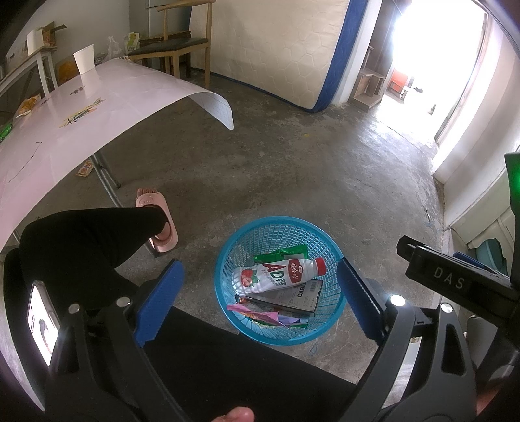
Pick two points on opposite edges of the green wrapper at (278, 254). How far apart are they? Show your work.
Actual size ≈ 12.6 cm
Edges: (253, 257), (307, 251)
Apparent size = sqrt((307 - 253)^2 + (257 - 251)^2) = 54 px
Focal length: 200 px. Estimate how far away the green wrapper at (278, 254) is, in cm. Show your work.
Distance = focal length * actual size / apparent size = 200 * 12.6 / 54 = 46.7 cm
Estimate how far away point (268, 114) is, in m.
1.047
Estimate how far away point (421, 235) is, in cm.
68.7
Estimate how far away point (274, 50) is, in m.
0.962
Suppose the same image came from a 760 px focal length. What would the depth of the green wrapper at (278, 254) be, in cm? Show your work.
Distance = focal length * actual size / apparent size = 760 * 12.6 / 54 = 177.3 cm
